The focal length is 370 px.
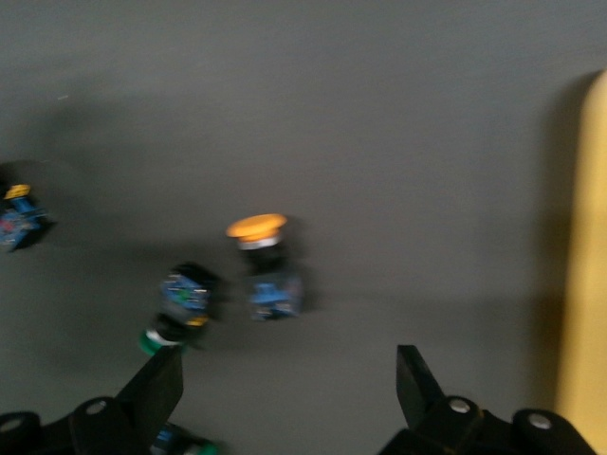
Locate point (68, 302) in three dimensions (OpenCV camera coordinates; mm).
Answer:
(-230, 72, 352)

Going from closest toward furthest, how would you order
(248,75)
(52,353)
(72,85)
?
(248,75), (72,85), (52,353)

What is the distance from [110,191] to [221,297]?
134 millimetres

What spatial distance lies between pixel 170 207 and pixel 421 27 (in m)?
0.24

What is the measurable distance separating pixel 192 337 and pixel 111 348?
0.289ft

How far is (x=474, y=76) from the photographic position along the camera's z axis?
259mm

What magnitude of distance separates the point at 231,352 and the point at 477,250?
0.23 m

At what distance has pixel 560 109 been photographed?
25.5cm

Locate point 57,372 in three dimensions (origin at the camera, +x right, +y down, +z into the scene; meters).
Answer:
(-0.255, 0.147, 0.373)

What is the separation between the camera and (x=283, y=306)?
288 millimetres

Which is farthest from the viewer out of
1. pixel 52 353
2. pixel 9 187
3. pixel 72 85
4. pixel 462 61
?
pixel 52 353

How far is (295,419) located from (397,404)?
9.7cm

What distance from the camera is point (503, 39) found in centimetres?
25.2

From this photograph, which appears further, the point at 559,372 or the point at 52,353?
the point at 52,353

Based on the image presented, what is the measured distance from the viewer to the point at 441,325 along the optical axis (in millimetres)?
304

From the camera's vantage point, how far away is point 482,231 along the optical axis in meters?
0.28

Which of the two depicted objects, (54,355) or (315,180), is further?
(54,355)

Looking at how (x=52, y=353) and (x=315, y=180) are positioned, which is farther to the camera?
(x=52, y=353)

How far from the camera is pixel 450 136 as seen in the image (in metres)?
0.27

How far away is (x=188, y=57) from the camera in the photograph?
0.937ft

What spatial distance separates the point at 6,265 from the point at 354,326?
1.112 ft

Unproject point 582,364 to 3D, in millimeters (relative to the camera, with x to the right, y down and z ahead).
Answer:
(218, 107, 286)

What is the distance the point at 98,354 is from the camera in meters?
0.36
